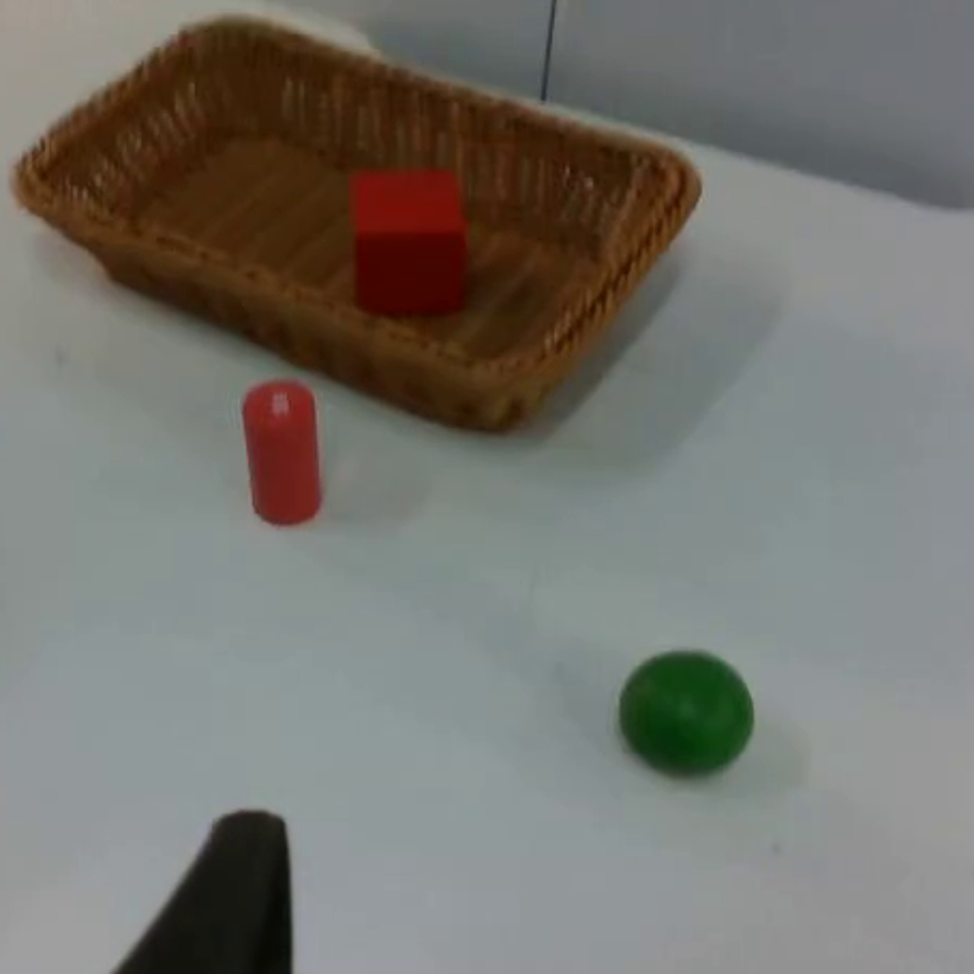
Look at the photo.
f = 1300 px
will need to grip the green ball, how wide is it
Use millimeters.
44 mm
